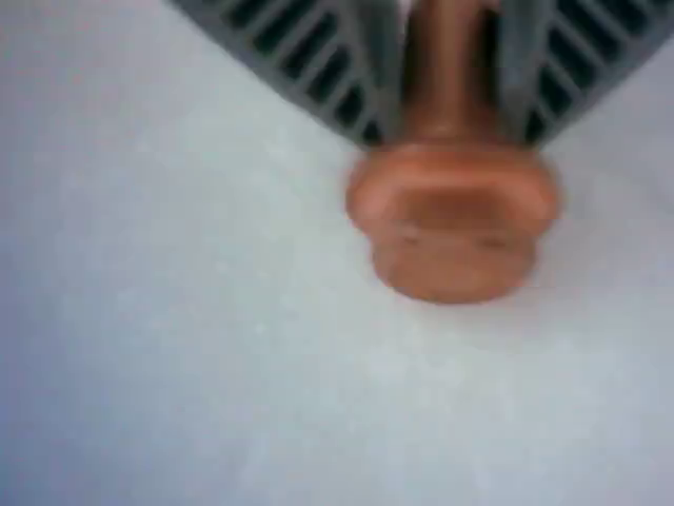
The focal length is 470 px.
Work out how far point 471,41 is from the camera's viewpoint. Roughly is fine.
Estimated at 8 cm.
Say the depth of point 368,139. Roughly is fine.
Depth: 8 cm.
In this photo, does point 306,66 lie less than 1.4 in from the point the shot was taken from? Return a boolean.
false
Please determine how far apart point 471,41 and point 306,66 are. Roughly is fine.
Looks like 3 cm.
